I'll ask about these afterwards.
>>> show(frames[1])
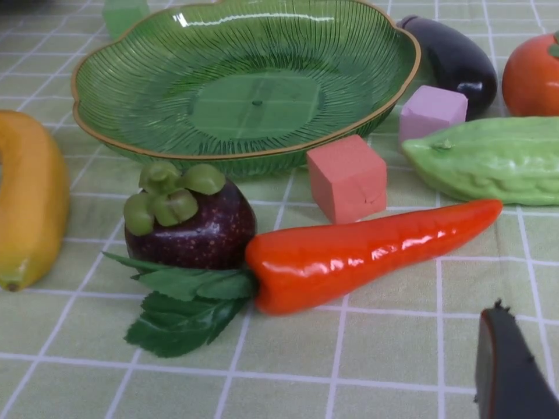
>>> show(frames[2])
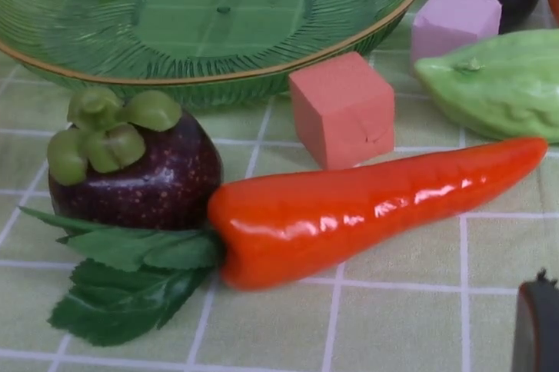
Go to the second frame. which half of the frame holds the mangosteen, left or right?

Left

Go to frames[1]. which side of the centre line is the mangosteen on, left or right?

Left

